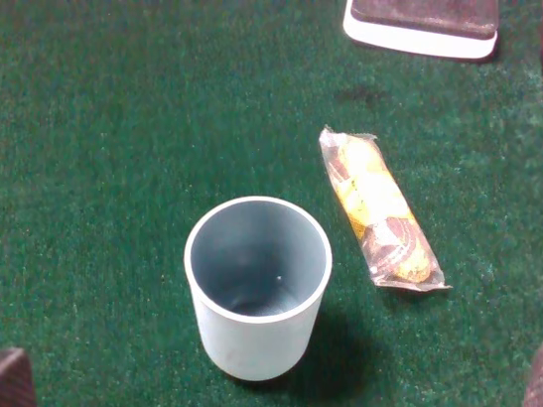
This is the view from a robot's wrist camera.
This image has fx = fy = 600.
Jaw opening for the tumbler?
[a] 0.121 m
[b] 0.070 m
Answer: b
